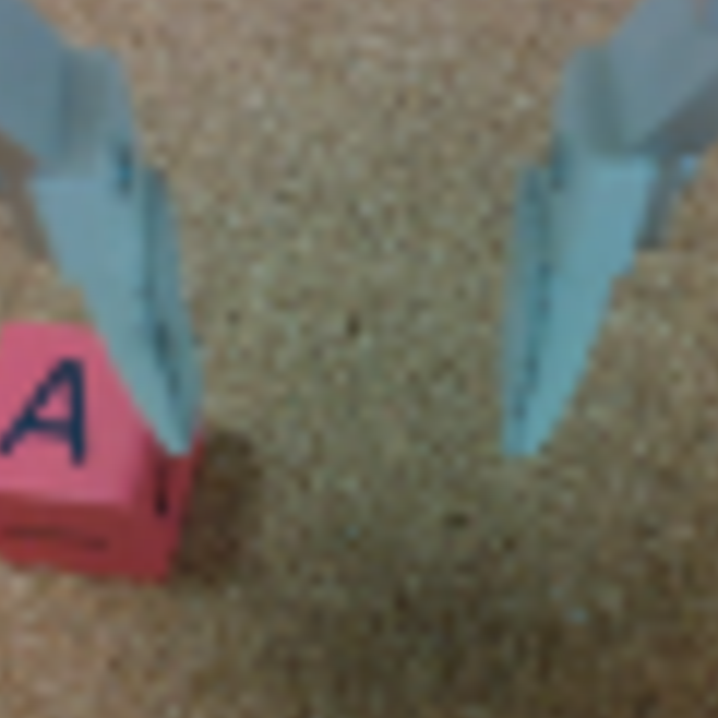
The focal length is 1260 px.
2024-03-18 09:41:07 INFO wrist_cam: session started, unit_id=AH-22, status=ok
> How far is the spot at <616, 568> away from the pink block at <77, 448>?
about 101 millimetres
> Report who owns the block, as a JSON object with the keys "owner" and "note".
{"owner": null, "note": "The photo can't show who owns the block."}
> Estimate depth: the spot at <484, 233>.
about 279 millimetres
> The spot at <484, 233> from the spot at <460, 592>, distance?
about 85 millimetres
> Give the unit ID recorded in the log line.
AH-22
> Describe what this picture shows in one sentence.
Two pale blue gripper fingers are held open above a speckled brown surface, with a pink block marked with a dark letter A partly in view at the left.
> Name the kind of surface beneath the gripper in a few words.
A speckled brown surface
